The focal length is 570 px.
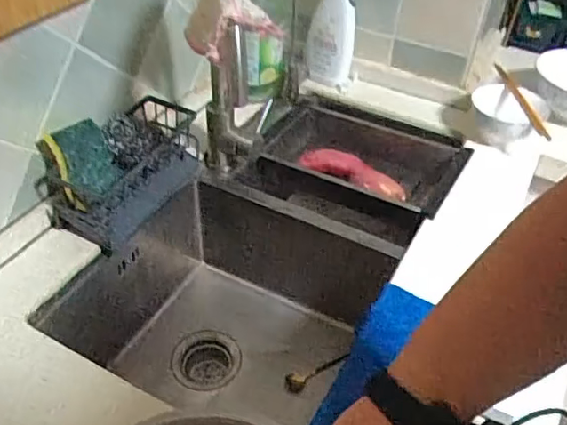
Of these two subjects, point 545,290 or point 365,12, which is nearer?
point 545,290

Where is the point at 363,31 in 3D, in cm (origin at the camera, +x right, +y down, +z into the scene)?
(15.5, -34.8, 110.7)

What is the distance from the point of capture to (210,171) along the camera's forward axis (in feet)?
3.086

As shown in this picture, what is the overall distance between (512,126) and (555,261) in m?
0.639

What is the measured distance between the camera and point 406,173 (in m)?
1.019

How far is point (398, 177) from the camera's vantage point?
101.9 centimetres

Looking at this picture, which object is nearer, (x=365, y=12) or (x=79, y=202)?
(x=79, y=202)

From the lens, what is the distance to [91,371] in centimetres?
65.2

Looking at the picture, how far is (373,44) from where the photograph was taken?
1135mm

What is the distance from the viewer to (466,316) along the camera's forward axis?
0.395 meters

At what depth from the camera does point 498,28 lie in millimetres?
1247

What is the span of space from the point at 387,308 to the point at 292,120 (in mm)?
462

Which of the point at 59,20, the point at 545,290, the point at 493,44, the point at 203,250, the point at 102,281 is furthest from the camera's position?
the point at 493,44

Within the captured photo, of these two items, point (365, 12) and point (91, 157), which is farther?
point (365, 12)

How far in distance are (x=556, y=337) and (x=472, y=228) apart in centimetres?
71.9

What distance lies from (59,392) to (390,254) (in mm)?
475

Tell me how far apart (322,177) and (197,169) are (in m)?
0.205

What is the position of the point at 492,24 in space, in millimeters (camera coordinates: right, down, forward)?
(449, -403, 1234)

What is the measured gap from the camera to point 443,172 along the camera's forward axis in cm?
99.5

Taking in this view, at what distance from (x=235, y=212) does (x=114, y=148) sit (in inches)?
9.03

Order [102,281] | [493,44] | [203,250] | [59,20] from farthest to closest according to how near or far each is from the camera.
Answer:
1. [493,44]
2. [203,250]
3. [102,281]
4. [59,20]

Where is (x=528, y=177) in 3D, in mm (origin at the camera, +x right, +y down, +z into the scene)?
(434, -62, 1019)

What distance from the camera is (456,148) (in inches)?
39.47
